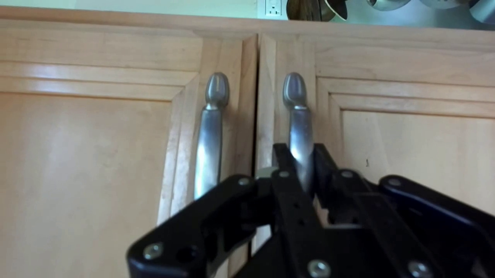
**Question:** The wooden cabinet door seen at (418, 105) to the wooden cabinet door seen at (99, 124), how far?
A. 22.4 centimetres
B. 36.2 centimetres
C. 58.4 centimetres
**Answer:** A. 22.4 centimetres

